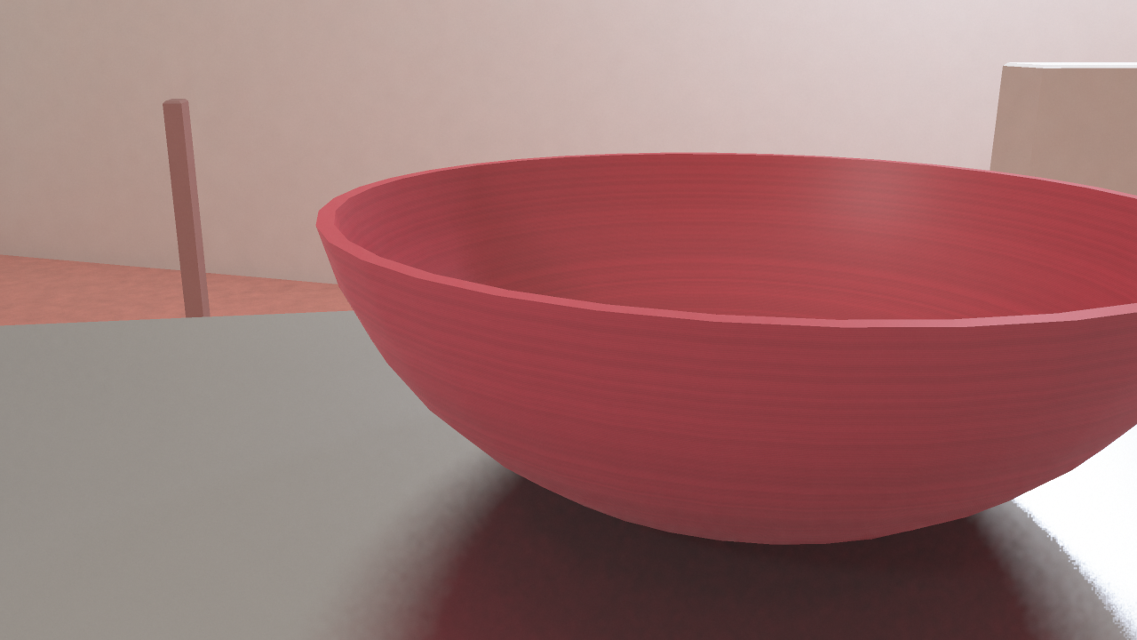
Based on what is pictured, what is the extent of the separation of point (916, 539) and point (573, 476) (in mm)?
66

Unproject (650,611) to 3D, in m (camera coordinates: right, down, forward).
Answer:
(0.012, 0.043, 0.148)

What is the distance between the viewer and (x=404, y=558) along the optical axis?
16.2 centimetres

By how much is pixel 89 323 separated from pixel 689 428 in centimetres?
22.8

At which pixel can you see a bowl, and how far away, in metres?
[749, 384], 0.116 metres

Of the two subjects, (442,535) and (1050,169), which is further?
(1050,169)

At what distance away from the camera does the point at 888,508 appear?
5.25 inches

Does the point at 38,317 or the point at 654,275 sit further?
the point at 38,317

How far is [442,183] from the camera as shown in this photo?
228mm

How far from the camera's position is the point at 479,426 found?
14.6 centimetres

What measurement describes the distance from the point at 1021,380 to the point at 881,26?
2840 mm

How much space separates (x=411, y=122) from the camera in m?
3.21

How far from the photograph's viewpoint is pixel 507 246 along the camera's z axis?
240mm

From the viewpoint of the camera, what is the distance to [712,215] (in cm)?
26.1

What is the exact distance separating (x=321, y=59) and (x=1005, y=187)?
3.25 meters

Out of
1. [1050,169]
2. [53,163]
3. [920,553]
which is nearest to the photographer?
[920,553]

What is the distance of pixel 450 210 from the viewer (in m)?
0.23

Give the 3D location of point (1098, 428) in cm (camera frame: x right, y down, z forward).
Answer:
(7.0, 1.4, 13.1)
